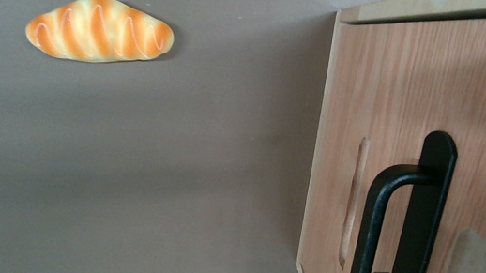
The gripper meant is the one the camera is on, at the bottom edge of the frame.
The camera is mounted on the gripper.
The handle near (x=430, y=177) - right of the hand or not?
yes
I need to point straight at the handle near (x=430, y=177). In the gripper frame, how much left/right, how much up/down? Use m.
The gripper should go 0.086 metres right and 0.031 metres up.
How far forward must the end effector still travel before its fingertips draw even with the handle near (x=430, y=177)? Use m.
It's 0.032 metres.
